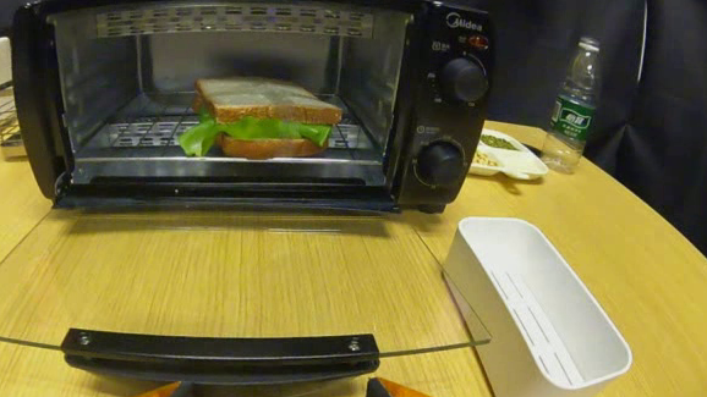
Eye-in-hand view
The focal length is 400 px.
proximity winner the white tray at pixel <538, 313> vs the door handle at pixel <218, 349>: door handle
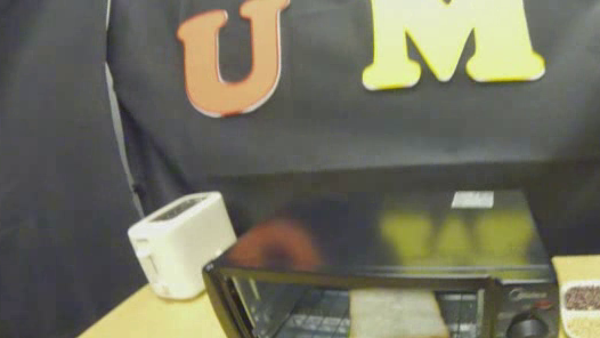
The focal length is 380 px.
proximity winner the spot at <423, 182> vs the spot at <251, 83>: spot at <423, 182>
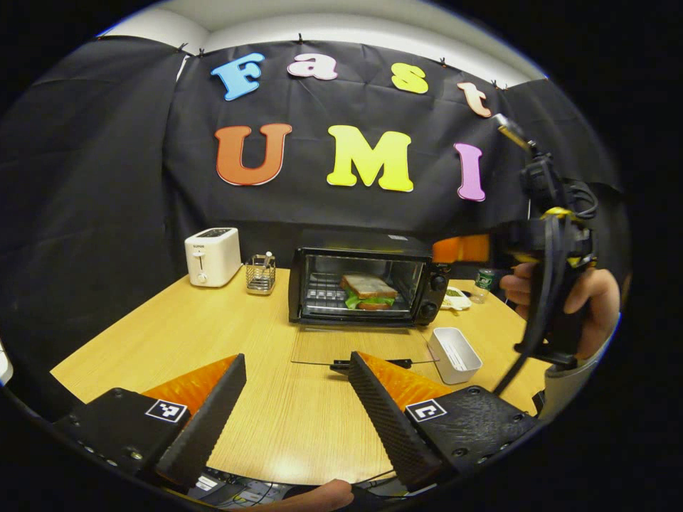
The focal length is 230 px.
proximity winner the black electric oven at pixel <361, 284> vs the spot at <452, 355>: spot at <452, 355>
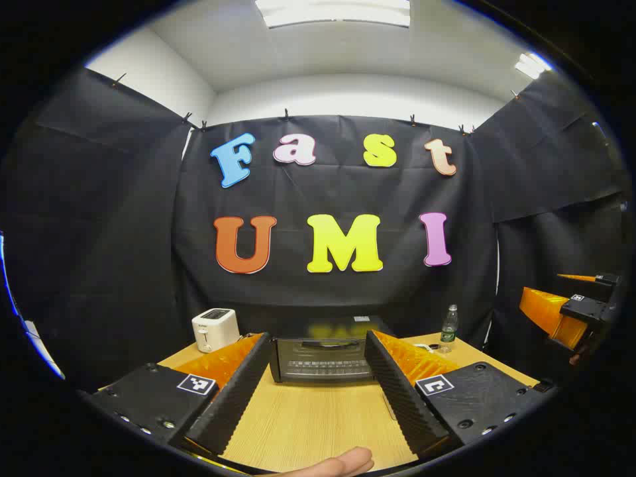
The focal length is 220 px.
proximity winner the spot at <258, 256> vs the shut oven at pixel <324, 358>: shut oven at pixel <324, 358>
